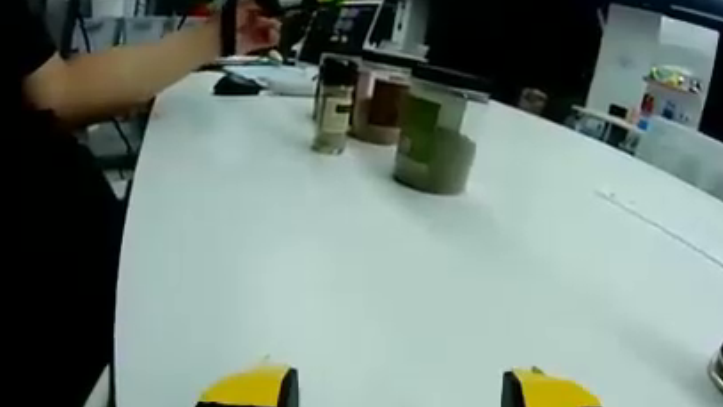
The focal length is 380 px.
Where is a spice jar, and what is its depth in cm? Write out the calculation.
Pixel: (444, 114)
Edges: (402, 122), (475, 139)
Span in the image = √((475 - 402)² + (139 - 122)²) = 75 px
True span ≈ 7.3 cm
Depth = focal length · true span / span in the image = 380 · 7.3 / 75 = 37.0 cm
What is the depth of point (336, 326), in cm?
18.2
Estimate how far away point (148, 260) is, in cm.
19.0
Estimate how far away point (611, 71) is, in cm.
433.9
